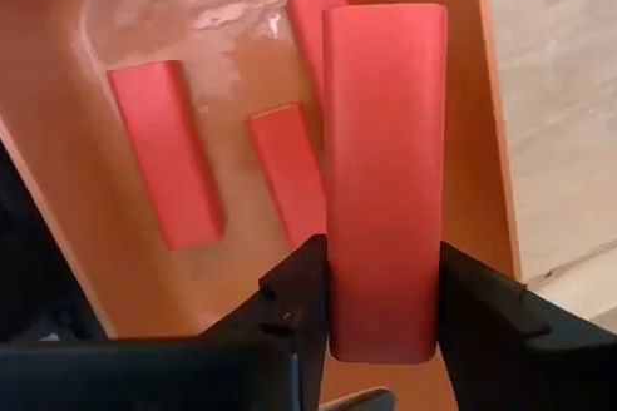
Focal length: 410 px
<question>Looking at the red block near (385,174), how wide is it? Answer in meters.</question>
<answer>0.024m</answer>
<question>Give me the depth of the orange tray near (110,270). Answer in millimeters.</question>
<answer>144mm</answer>
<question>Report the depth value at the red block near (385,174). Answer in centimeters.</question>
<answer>8.2cm</answer>
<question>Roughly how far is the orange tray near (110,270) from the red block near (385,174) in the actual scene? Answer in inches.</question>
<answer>4.5in</answer>
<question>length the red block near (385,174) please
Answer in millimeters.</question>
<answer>74mm</answer>
